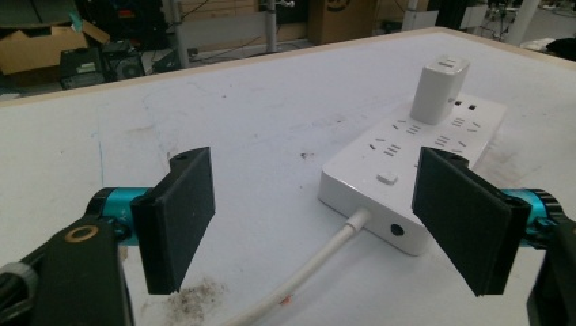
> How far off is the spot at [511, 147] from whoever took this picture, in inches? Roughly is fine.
11 in.
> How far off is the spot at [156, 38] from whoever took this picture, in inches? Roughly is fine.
98 in.
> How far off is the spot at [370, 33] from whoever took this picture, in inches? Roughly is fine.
109 in.
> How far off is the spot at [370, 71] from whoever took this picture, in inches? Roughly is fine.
18 in.
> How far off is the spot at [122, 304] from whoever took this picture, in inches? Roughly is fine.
2 in.
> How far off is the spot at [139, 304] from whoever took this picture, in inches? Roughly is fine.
7 in.
